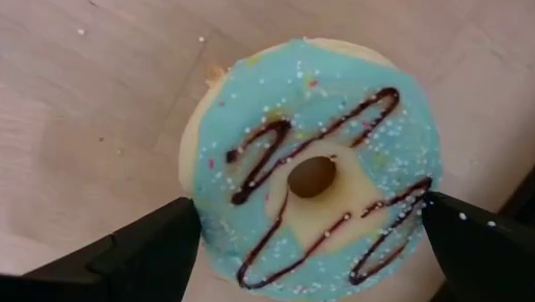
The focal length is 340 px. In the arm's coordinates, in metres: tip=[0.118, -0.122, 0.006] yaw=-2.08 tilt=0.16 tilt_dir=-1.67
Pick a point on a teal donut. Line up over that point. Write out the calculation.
Teal donut: pixel (310, 181)
Going straight down, the gripper lands at: (315, 205)
Offset right in the image ≈ -0.002 m
Offset up in the image ≈ 0.007 m
Image right, in the arm's axes = (cos(yaw), sin(yaw)) = (cos(-2.08), sin(-2.08)) = (-0.487, -0.873)
Image up, in the arm's axes = (-sin(yaw), cos(yaw)) = (0.873, -0.487)
Move = offset right * image right + offset up * image up = -0.002 * (-0.487, -0.873) + 0.007 * (0.873, -0.487) = (0.007, -0.002) m
New position = tip + move = (0.118, -0.122) + (0.007, -0.002) = (0.125, -0.124) m
Length of the move = sqrt(0.007^2 + (-0.002)^2) = 0.007 m
Lined up already (within 0.02 m)? 0.007 < 0.02, so yes
